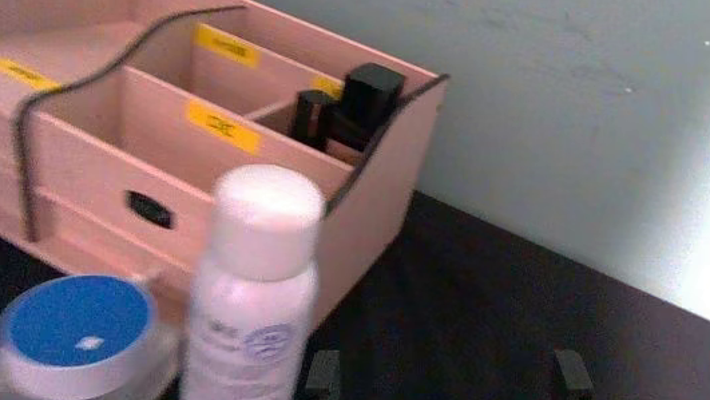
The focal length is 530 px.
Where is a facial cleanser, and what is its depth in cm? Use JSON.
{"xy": [249, 335], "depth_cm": 17.7}
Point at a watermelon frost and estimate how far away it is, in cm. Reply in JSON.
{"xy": [83, 341], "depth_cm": 20.8}
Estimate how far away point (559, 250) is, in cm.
49.5
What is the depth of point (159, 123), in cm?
31.7
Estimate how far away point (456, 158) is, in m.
0.492
